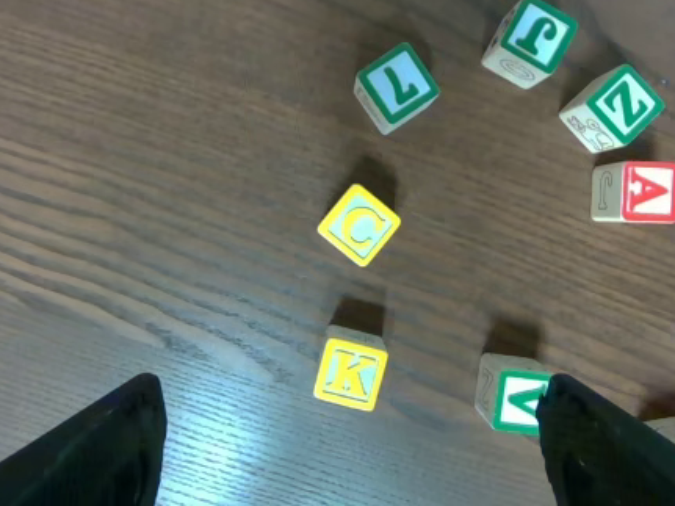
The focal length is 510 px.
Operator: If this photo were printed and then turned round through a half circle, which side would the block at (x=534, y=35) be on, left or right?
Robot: left
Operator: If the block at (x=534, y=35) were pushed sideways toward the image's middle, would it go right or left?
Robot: left
